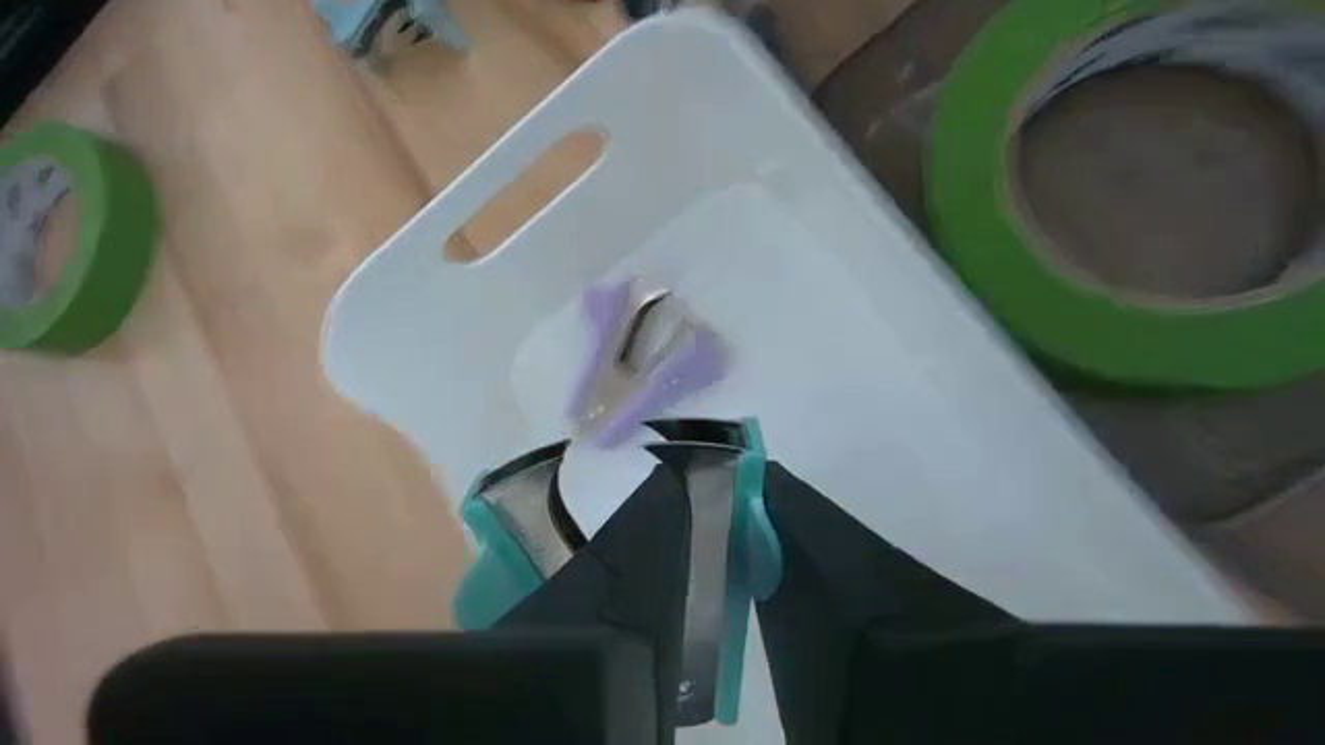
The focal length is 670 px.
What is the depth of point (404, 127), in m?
0.289
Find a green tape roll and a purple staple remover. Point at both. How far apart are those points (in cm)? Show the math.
Green tape roll: pixel (75, 313), depth ≈ 32.5 cm
Purple staple remover: pixel (628, 385), depth ≈ 21.9 cm
Difference across the image ≈ 27.8 cm
Depth difference = 32.5 − 21.9 = 10.6 cm
Straight-line distance = √(difference across the image² + depth difference²) = √(27.8² + 10.6²) = 29.8 cm
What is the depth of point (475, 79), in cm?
27.9
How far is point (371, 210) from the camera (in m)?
0.290
